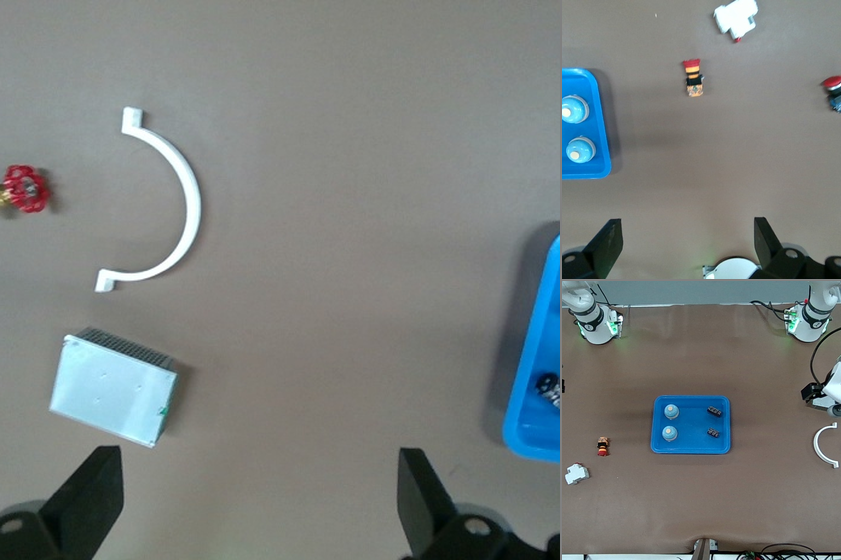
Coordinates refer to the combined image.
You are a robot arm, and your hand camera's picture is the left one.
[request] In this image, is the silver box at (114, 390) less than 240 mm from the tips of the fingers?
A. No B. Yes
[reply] A. No
